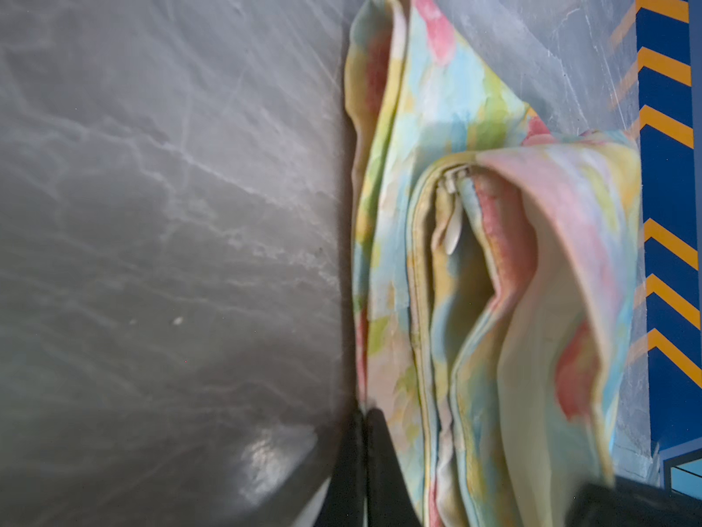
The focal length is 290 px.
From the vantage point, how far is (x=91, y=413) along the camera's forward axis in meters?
0.062

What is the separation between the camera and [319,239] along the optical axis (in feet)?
0.302

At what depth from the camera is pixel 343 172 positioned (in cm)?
9.7

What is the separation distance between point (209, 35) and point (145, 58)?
0.054 ft

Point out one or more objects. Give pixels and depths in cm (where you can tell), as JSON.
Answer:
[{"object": "grey worktop", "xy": [138, 229], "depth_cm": 6.6}, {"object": "floral skirt", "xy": [470, 282]}]

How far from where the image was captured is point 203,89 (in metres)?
0.073

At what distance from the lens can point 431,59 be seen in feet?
0.299

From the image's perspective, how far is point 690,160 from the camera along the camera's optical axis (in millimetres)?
400

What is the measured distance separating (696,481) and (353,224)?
0.713 m

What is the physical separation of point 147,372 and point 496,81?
5.68 inches

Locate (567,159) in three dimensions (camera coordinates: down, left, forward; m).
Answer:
(-0.031, -0.069, 0.090)

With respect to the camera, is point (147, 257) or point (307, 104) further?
point (307, 104)

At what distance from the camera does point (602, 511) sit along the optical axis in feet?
0.249

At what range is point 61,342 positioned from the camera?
2.35 inches

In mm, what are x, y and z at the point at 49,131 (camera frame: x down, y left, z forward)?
(-23, 57, 58)

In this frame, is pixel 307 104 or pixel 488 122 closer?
pixel 307 104

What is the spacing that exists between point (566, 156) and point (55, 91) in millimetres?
130

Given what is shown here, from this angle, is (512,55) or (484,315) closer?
(484,315)
